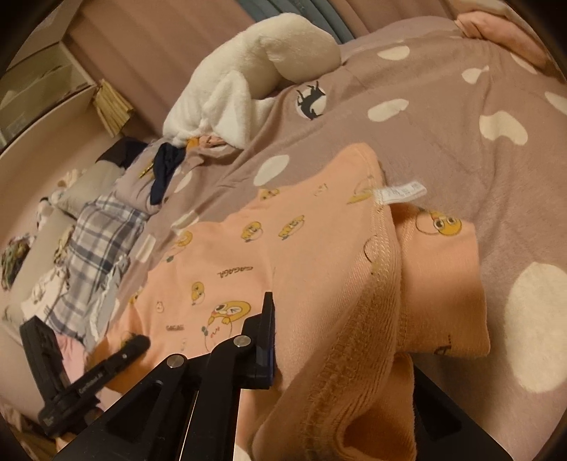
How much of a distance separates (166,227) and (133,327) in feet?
0.878

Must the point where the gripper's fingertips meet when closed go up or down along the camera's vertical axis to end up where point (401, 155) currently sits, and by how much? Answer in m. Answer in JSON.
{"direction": "up", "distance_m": 0.120}

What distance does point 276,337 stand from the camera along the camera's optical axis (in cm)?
8.7

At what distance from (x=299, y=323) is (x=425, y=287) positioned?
5.5 cm

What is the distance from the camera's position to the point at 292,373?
0.073 metres

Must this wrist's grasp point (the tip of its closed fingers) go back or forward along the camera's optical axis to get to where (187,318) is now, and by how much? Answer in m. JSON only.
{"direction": "forward", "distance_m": 0.034}

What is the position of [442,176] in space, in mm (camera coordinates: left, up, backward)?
(-124, 52, -130)

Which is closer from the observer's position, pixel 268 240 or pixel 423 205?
pixel 423 205

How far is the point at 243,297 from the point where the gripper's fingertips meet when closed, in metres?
0.033

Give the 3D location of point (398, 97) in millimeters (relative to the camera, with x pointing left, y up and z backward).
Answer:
(-166, 209, -230)

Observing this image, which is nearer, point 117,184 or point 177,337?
point 177,337

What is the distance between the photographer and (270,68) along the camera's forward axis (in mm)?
353

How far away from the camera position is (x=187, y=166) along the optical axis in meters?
0.488

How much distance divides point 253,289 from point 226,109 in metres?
0.405

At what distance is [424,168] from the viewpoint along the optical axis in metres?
0.146

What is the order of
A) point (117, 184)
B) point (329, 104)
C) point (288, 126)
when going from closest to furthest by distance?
1. point (329, 104)
2. point (288, 126)
3. point (117, 184)

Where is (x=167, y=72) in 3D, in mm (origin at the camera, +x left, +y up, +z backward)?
(709, 1048, -889)

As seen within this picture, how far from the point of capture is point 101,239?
0.579 metres

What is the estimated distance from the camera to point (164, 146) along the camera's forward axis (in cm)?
55.9

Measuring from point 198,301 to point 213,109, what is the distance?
0.410 m

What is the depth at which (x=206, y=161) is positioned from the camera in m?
0.470

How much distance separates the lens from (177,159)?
22.16 inches

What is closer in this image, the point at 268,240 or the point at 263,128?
the point at 268,240

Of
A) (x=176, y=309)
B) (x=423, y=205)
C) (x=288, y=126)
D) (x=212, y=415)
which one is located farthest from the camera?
(x=288, y=126)

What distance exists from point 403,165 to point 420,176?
2.5 centimetres

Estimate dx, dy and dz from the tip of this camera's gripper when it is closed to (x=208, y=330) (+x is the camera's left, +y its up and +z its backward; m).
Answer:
(0.055, -0.026, -0.011)
